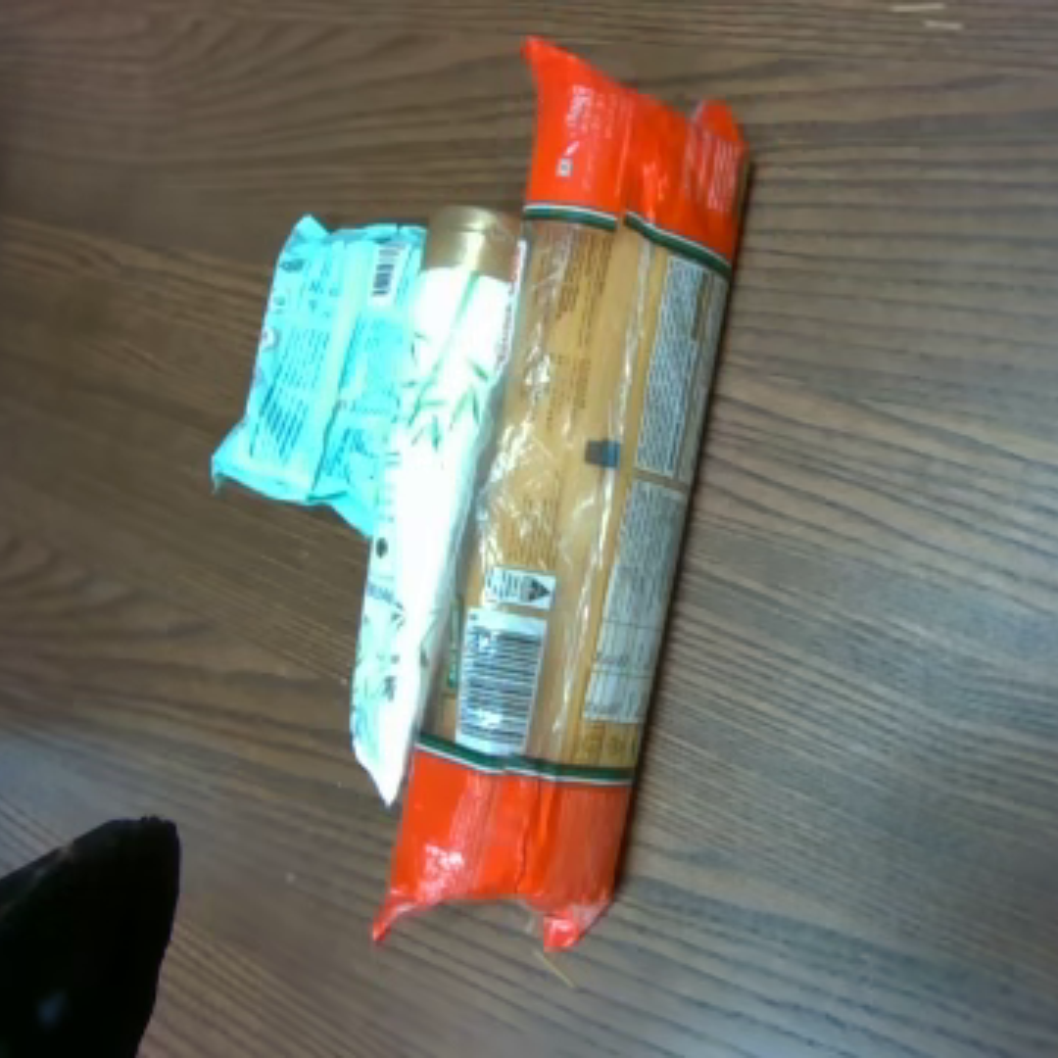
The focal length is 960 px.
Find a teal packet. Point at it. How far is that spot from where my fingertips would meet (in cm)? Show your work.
Where the fingertips would meet: pixel (627, 875), depth ≈ 9.5 cm
Teal packet: pixel (301, 451), depth ≈ 37.9 cm
Forward = object depth − fingertip depth = 37.9 − 9.5 = 28.4 cm
Right of the fingertips ≈ -13.0 cm
Down from the fingertips ≈ -6.4 cm
Total distance = √(forward² + right² + down²) = √(28.4² + (-13.0)² + (-6.4)²) = 31.9 cm
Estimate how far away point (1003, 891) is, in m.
0.289
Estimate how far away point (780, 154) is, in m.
0.352
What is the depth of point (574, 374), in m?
0.315
